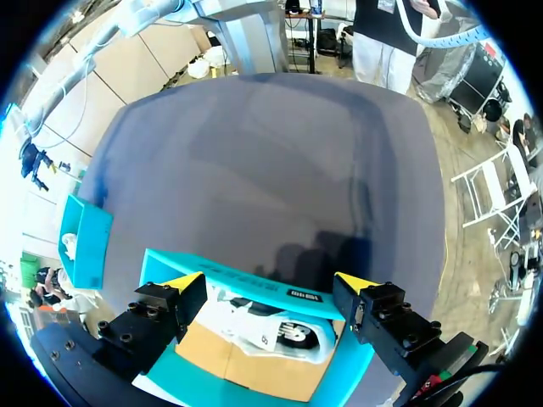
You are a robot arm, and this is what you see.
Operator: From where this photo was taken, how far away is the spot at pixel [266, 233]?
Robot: 360 mm
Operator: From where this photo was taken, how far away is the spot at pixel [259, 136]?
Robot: 434 mm
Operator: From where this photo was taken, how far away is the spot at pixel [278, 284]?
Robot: 300 mm
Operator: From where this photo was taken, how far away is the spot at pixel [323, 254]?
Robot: 329 mm
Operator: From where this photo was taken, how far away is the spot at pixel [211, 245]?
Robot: 373 mm
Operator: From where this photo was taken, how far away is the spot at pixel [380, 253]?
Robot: 306 mm
